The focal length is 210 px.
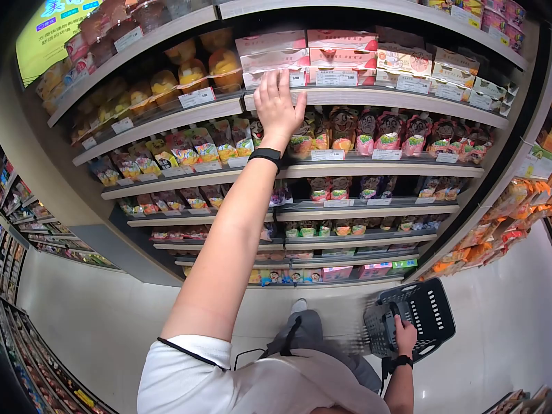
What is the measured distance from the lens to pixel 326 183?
686 millimetres

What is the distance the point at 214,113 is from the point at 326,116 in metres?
0.287

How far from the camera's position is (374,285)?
4.416ft

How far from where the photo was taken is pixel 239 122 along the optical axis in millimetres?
533

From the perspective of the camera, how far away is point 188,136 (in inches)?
22.31

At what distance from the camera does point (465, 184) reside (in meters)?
0.583

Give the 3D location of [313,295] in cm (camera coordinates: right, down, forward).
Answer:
(25.0, 61.2, 135.7)

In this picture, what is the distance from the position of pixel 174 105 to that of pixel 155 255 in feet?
3.215

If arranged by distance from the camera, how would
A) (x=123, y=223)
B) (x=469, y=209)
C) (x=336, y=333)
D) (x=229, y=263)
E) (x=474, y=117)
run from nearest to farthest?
(x=229, y=263) < (x=474, y=117) < (x=469, y=209) < (x=123, y=223) < (x=336, y=333)

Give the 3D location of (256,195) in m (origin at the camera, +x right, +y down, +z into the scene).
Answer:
(-0.032, -0.019, 0.341)

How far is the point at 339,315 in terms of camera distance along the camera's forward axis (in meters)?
1.300

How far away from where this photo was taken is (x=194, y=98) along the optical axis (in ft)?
1.463

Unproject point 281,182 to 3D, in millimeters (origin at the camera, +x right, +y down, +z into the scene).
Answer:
(20, -86, 737)

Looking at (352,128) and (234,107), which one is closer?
(234,107)

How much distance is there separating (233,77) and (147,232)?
3.145 ft

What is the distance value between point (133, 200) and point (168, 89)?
0.621m

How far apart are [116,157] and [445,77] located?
106.6cm

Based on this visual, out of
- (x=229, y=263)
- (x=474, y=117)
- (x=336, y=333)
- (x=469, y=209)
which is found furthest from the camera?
(x=336, y=333)

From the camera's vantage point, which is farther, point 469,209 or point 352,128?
point 469,209

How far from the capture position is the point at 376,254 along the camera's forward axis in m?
1.058

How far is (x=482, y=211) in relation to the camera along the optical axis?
1.828 feet

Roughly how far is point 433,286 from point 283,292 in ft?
3.176

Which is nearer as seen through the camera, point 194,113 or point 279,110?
point 279,110
